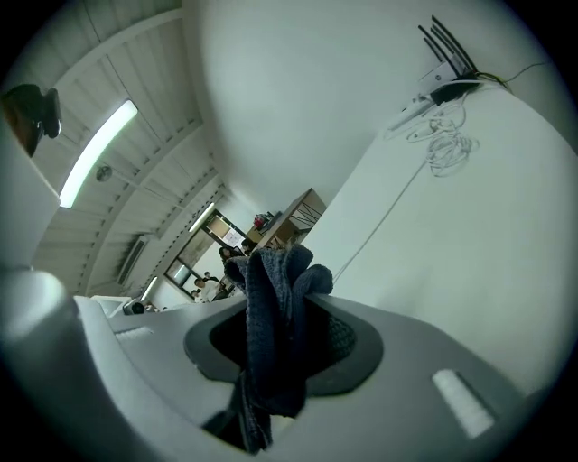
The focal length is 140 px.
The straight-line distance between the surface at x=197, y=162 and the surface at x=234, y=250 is 2.07 m.
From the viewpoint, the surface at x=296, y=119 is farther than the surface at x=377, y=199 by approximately 0.59 m.
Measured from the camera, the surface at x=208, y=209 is 3.63 m away.
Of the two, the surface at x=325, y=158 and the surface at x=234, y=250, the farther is the surface at x=234, y=250.
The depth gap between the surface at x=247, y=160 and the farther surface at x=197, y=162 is 0.66 m.
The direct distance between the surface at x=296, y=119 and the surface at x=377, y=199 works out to 0.95 m.
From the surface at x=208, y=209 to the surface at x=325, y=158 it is 3.70 m.
